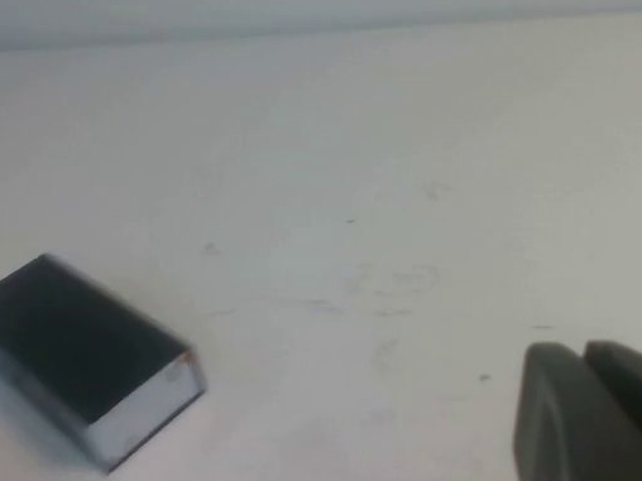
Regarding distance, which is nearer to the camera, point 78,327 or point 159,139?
point 78,327

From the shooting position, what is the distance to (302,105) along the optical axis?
0.590 meters

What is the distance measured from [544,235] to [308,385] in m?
0.162

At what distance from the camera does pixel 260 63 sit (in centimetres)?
66.1

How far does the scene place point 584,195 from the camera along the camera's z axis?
0.453 m

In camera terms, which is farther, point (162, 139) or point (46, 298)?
point (162, 139)

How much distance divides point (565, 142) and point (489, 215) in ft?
0.283

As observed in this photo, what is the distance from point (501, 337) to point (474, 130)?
189 mm

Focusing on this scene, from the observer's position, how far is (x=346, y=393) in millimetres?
359

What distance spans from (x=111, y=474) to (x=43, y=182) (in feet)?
0.952

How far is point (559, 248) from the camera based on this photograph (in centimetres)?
42.2

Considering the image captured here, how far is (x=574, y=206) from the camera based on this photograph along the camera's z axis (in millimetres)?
447

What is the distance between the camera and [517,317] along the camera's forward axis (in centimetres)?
38.8

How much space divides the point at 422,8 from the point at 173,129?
23.0 centimetres

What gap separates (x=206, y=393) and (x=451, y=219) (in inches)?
7.10

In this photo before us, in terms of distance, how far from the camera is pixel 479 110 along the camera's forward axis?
542 millimetres

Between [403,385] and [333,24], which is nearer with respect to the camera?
[403,385]

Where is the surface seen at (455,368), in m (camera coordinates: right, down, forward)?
(0.064, 0.061, 0.366)

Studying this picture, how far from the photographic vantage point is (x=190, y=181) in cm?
52.8

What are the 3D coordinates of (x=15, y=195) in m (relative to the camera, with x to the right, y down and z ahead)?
(-0.221, -0.033, 0.551)

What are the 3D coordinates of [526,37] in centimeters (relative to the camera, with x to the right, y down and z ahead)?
(15.9, -15.8, 61.5)
